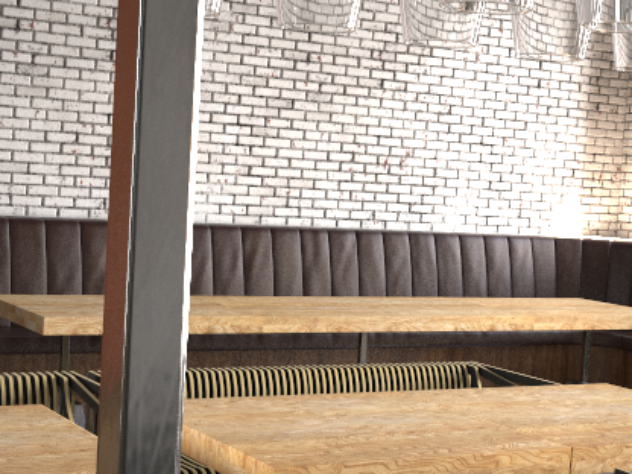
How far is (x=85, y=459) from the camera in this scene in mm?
3496

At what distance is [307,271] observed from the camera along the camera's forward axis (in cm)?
910

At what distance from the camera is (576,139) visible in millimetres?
10792

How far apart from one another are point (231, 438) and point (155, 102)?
10.4 ft

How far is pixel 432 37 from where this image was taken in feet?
4.54

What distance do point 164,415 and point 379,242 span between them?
8.65m

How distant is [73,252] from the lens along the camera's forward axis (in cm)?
833

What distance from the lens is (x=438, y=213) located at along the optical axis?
10.2 meters

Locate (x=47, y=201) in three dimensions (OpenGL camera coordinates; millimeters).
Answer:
(-1712, 225, -8745)

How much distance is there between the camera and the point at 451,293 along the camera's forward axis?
9.65 m

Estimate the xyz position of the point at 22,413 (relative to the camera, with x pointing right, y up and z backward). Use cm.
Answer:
(-88, -53, -406)

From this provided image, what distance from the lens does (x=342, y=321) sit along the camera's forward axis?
287 inches

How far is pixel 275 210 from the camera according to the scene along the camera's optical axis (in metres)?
9.53

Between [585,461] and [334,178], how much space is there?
587 centimetres

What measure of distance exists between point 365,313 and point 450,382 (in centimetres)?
169

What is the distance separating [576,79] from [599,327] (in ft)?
10.4

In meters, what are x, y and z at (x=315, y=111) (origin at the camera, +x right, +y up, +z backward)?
(0.00, 0.89, -9.64)

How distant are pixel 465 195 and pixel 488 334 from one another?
145 cm
